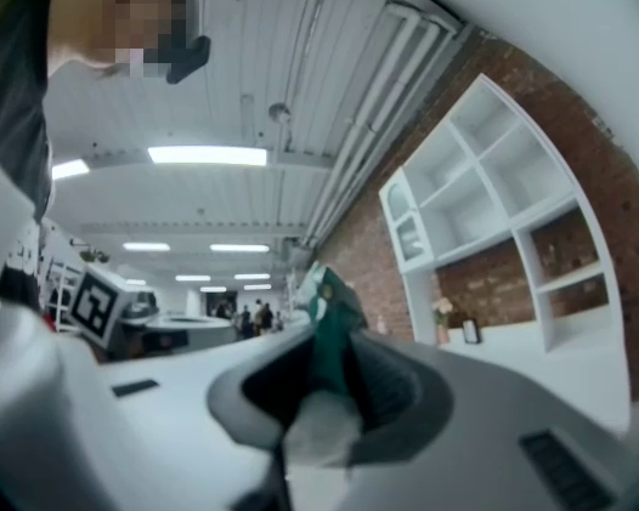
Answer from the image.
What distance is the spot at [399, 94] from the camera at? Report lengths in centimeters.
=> about 103 centimeters
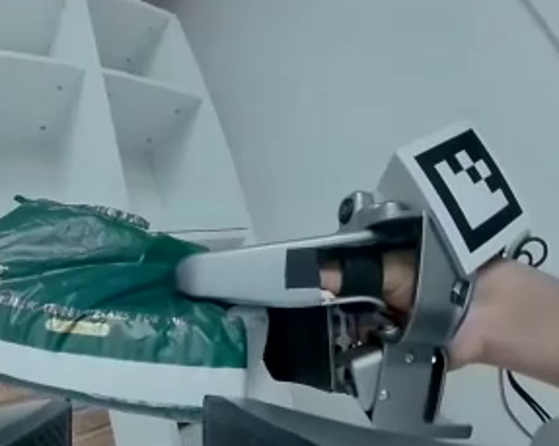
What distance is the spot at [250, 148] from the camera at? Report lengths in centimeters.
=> about 105 centimeters
